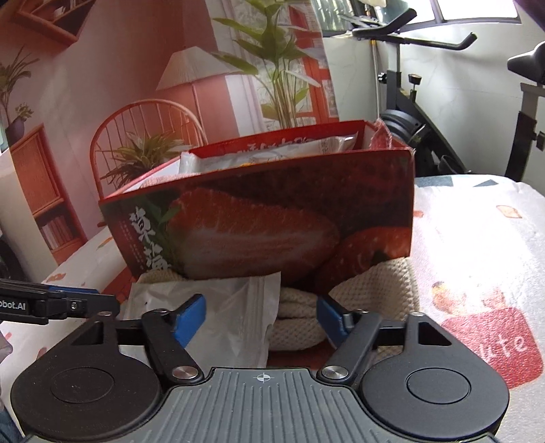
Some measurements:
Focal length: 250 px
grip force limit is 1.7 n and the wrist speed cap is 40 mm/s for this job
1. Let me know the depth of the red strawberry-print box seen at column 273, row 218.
20.1 cm.
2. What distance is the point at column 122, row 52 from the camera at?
58.4 cm.
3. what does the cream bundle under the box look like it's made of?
knitted or woven fabric
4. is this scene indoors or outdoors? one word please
indoors
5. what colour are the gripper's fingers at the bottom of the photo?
the gripper's fingers are black.
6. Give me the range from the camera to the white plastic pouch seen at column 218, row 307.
21.3 cm.
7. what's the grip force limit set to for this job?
the grip force limit is 1.7 n.
